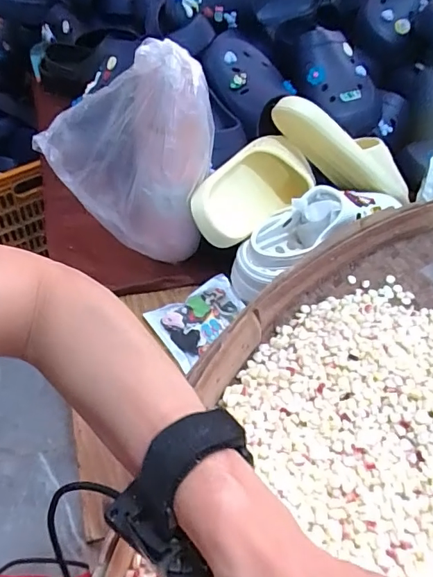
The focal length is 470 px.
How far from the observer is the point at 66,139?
500 mm

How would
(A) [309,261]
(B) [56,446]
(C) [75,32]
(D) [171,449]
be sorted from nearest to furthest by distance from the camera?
(D) [171,449], (A) [309,261], (C) [75,32], (B) [56,446]

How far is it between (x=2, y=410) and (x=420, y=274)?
1.001 meters

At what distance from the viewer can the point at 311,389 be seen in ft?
1.474

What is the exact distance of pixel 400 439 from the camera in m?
0.428

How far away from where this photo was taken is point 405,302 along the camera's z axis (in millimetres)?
547

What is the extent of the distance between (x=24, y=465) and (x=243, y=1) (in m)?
1.054

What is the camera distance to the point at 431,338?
496mm

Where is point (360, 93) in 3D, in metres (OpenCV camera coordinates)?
(0.207, -0.283, 0.692)

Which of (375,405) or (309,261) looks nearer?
(375,405)

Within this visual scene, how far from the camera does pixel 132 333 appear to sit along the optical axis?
0.260m

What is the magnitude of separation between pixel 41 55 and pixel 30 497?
3.038ft

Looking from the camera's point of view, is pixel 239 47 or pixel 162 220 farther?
pixel 239 47

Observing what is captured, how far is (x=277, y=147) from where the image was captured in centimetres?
61.7

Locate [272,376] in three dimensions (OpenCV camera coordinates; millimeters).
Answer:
(52, 84, 457)

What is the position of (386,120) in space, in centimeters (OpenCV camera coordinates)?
(27.5, -27.4, 78.3)

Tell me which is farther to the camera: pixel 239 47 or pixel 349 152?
pixel 239 47

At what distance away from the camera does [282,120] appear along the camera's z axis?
0.623 meters

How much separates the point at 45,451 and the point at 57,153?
762mm

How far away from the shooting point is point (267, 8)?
831 millimetres

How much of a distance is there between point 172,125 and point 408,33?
589 mm

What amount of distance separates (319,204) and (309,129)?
110mm

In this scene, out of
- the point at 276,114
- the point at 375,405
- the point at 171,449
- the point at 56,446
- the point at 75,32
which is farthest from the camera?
the point at 56,446
